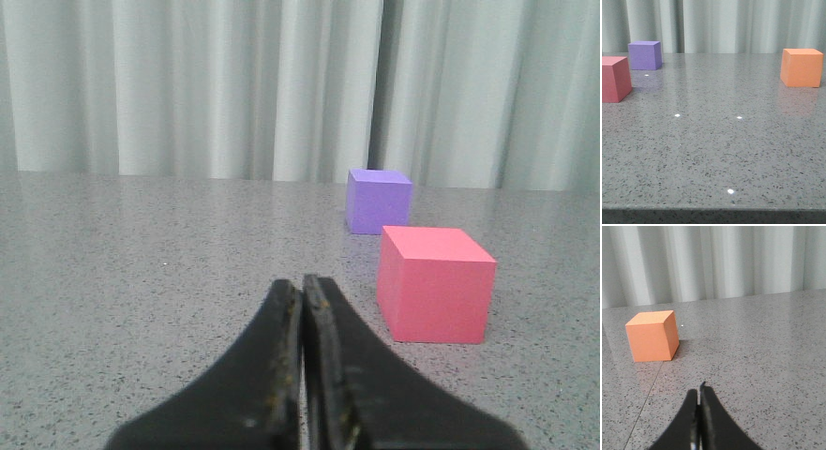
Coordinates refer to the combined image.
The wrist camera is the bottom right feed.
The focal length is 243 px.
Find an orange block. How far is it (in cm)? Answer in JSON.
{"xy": [652, 335], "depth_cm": 36.0}
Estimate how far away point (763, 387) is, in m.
0.282
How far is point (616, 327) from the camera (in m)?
0.553
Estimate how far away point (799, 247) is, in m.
0.637
